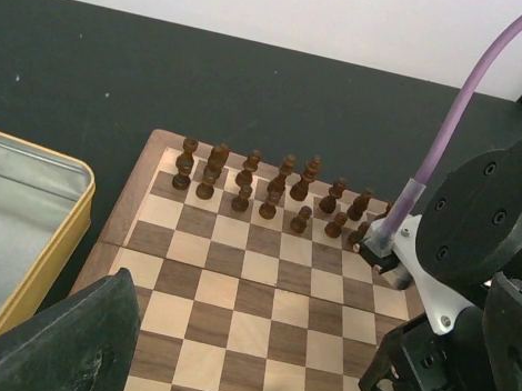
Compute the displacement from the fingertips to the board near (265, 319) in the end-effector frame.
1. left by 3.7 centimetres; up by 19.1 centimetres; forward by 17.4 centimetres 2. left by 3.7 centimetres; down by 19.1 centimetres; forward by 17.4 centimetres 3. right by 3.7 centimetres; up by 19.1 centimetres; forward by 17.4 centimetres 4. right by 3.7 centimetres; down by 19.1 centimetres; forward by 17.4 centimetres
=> 2.
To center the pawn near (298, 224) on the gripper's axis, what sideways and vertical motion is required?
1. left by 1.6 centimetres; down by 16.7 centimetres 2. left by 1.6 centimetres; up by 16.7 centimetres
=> 1.
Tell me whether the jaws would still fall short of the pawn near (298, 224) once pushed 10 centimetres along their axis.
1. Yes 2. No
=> 1.
